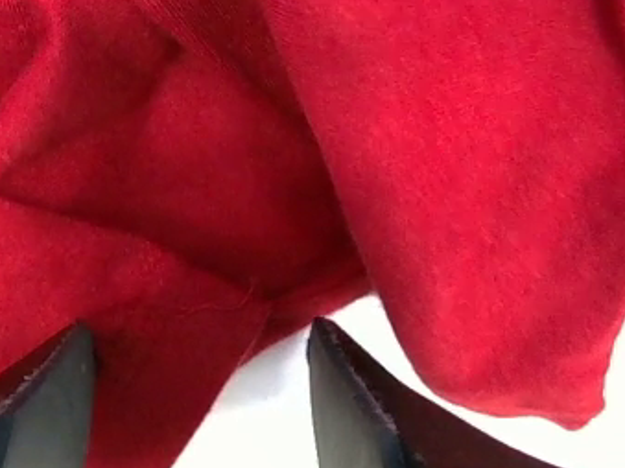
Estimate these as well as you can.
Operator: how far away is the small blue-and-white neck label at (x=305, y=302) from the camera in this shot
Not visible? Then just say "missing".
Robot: missing
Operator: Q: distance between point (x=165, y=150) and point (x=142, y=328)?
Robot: roughly 1.4 in
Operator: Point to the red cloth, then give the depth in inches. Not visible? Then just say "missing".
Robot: (x=150, y=76), 5.0 in
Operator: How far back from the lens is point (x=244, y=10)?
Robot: roughly 4.7 in
